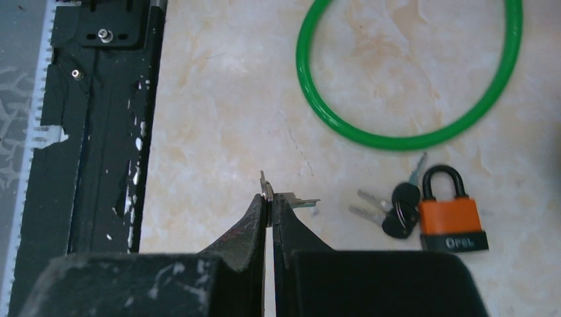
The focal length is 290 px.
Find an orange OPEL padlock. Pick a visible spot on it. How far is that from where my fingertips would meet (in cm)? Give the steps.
Where the fingertips would meet: pixel (273, 200), depth: about 14.9 cm
Orange OPEL padlock: pixel (452, 234), depth: about 22.1 cm
Forward = object depth - fingertip depth = 22.1 - 14.9 = 7.2 cm
Right of the fingertips: about 13.8 cm
Down from the fingertips: about 3.7 cm
Total distance = sqrt(forward^2 + right^2 + down^2) = sqrt(7.2^2 + 13.8^2 + 3.7^2) = 16.0 cm
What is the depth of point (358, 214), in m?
0.25
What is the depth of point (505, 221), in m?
0.24
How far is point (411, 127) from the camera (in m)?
0.26
